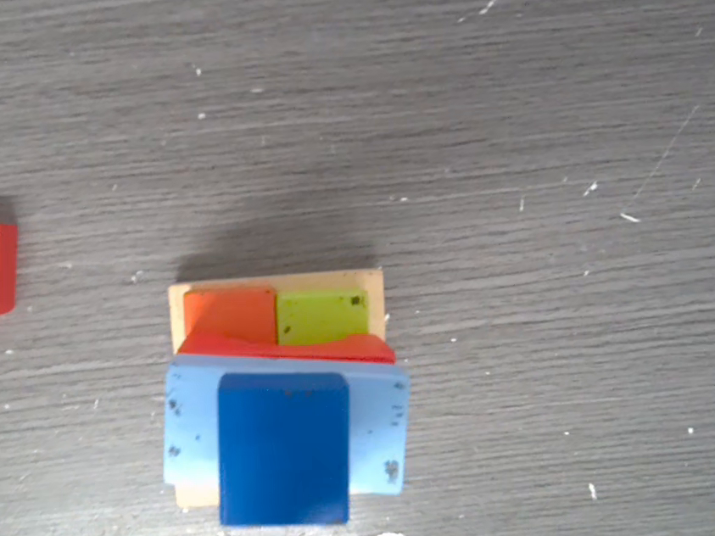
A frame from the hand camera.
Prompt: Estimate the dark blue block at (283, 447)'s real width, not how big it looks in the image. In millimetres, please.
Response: 29 millimetres.

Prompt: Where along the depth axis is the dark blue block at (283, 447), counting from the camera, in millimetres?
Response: 127 millimetres.

